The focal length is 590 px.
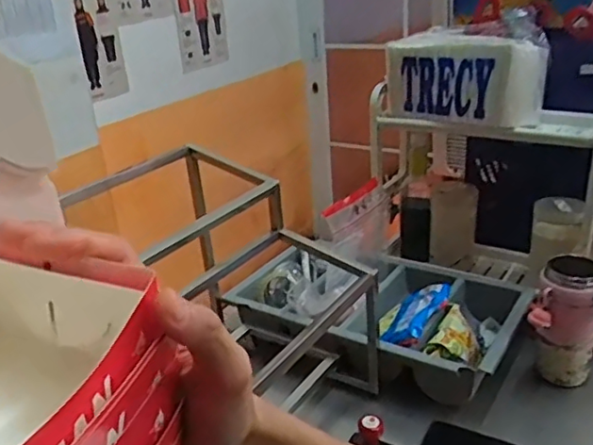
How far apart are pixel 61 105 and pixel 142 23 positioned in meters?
0.54

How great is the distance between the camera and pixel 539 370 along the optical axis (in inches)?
37.61

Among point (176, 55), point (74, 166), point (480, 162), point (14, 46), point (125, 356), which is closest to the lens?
point (125, 356)

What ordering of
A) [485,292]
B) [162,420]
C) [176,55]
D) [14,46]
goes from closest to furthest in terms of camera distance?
[162,420], [485,292], [14,46], [176,55]

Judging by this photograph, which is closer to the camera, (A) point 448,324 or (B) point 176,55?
(A) point 448,324

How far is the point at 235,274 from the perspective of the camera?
106.8cm

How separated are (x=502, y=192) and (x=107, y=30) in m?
1.37

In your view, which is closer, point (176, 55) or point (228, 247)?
point (228, 247)

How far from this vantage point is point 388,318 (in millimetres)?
1024

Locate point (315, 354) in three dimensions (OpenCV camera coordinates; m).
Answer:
(0.031, 0.221, 0.999)

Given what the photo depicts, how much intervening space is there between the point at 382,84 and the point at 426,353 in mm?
499

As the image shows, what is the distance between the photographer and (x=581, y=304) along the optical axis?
0.88 metres

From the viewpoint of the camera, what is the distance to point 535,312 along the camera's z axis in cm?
90.2

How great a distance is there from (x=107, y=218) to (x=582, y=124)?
1369mm

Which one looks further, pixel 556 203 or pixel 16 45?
pixel 16 45

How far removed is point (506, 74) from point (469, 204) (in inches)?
11.23

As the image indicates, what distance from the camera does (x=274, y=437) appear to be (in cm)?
31.1

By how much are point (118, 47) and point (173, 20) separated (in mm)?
244

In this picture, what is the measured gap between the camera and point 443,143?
4.972 feet

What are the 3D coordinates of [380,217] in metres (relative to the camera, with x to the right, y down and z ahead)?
(0.168, -0.010, 1.197)

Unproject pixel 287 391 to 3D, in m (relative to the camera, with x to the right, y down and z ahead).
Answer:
(-0.017, 0.295, 1.037)

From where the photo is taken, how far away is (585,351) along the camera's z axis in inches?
36.56

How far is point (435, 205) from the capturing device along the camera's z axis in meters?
1.20
